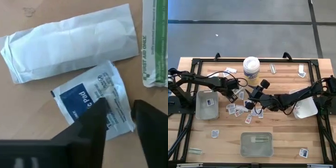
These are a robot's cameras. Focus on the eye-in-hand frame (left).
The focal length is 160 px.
The length of the plain white wrapper at 69,41 is about 8.8 centimeters.
Relative to the camera, the plain white wrapper at 69,41 sits at a depth of 10.3 centimeters.
The estimated width of the plain white wrapper at 69,41 is 3.2 centimeters.
